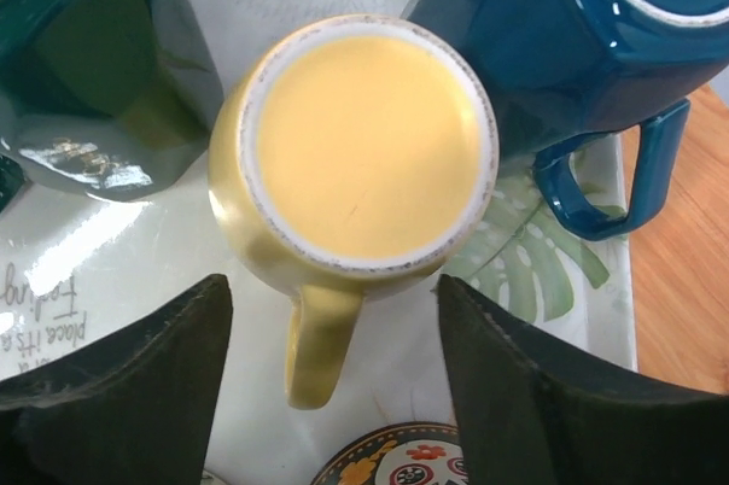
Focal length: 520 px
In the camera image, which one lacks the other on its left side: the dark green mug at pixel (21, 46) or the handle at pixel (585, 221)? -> the dark green mug
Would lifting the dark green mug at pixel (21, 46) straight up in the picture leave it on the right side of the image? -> no
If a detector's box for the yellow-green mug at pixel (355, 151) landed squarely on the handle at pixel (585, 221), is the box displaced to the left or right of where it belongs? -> right
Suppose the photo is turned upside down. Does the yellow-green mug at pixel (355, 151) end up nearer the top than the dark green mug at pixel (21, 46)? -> yes
